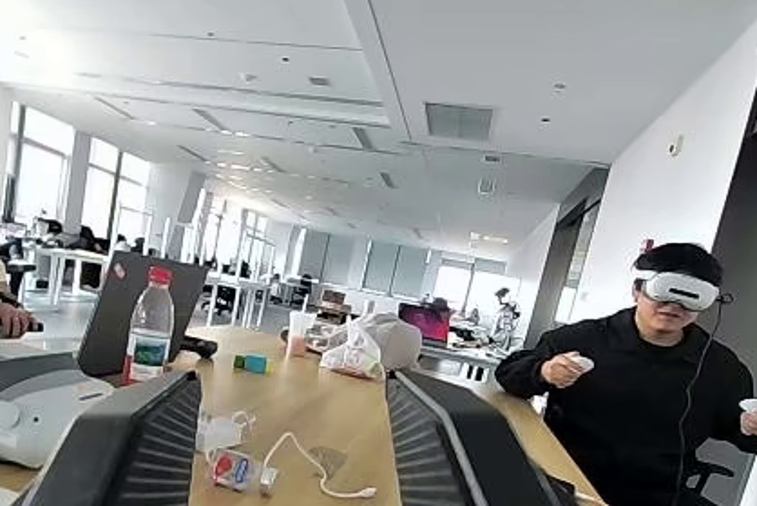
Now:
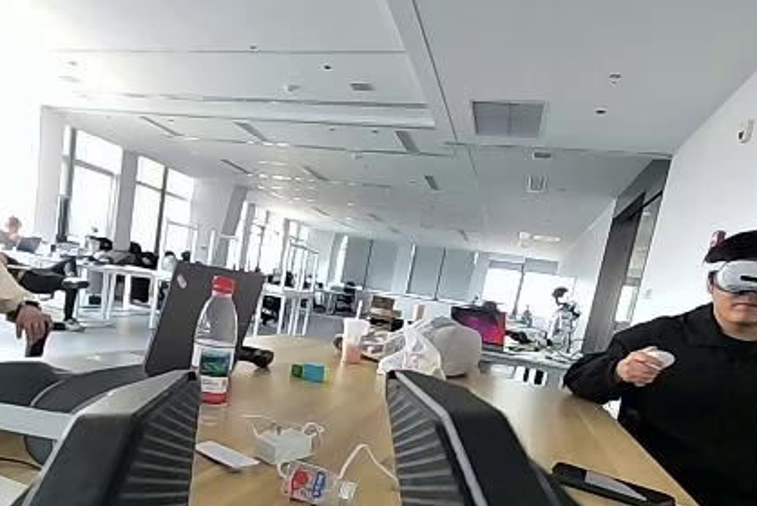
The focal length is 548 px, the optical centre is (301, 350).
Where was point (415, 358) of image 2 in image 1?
[356, 352]
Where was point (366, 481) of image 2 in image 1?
[290, 468]
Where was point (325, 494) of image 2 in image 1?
[247, 480]
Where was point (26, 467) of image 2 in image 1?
out of view
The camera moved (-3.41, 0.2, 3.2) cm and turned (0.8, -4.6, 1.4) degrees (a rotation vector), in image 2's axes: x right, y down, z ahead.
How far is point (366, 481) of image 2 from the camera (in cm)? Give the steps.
Same point in image 1: (290, 468)
Lens distortion: small
Without the rotation = (290, 468) rotated by (-0.8, 4.6, -1.4) degrees = (337, 476)
Parallax in x = 337 - 366 = -29 px
Pixels from centre = 337 - 301 = 36 px
Depth = (focal length · move right - pixels from centre · move ahead) / parallax = (548 · (-3.41) - 36 · 3.2) / (-29) = (-1868.68 - 115.2) / (-29) = -1983.88 / (-29) = 68.4 cm
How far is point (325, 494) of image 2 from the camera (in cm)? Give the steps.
Same point in image 1: (247, 480)
Lens distortion: small
Without the rotation = (247, 480) rotated by (-0.8, 4.6, -1.4) degrees = (294, 488)
Parallax in x = 294 - 325 = -31 px
Pixels from centre = 294 - 301 = -7 px
Depth = (focal length · move right - pixels from centre · move ahead) / parallax = (548 · (-3.41) - (-7) · 3.2) / (-31) = (-1868.68 - (-22.4)) / (-31) = -1846.28 / (-31) = 59.6 cm
